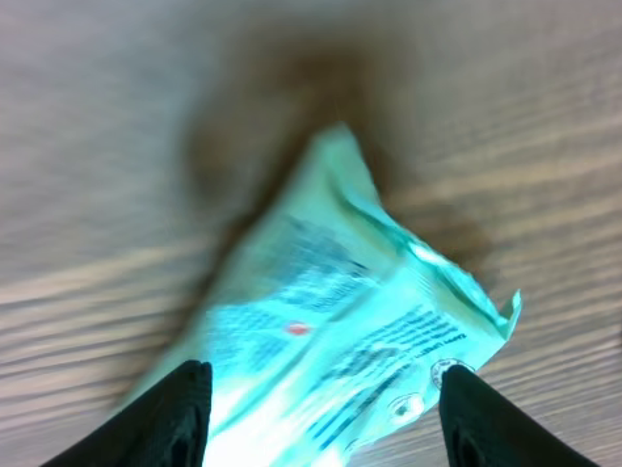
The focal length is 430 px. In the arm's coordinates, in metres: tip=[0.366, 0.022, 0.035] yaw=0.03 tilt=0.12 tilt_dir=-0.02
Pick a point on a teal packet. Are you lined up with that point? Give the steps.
Teal packet: pixel (345, 315)
Where the gripper would land: (315, 310)
Offset right in the image: about 0.008 m
Offset up in the image: about -0.002 m
Image right, in the arm's axes = (cos(yaw), sin(yaw)) = (cos(0.03), sin(0.03)) = (1.000, 0.030)
Image up, in the arm's axes = (-sin(yaw), cos(yaw)) = (-0.030, 1.000)
Move = offset right * image right + offset up * image up = 0.008 * (1.000, 0.030) + (-0.002) * (-0.030, 1.000) = (0.008, -0.002) m
Goal = tip + move = (0.366, 0.022) + (0.008, -0.002) = (0.374, 0.020) m
Length of the move = sqrt(0.008^2 + (-0.002)^2) = 0.008 m
Lined up (within 0.02 m)? 0.008 < 0.02, so yes
